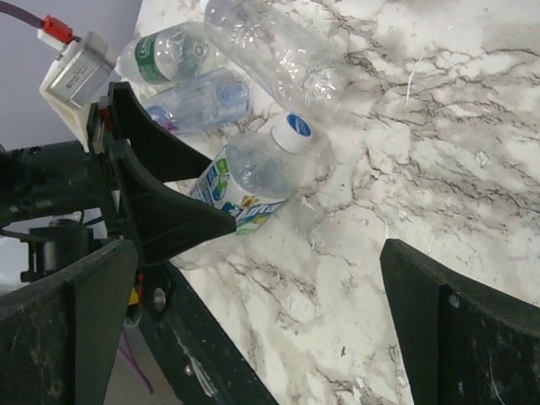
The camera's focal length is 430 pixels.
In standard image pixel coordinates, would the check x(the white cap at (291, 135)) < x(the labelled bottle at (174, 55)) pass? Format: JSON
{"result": "no"}

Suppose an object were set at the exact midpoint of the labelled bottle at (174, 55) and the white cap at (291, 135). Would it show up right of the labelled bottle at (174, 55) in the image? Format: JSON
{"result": "yes"}

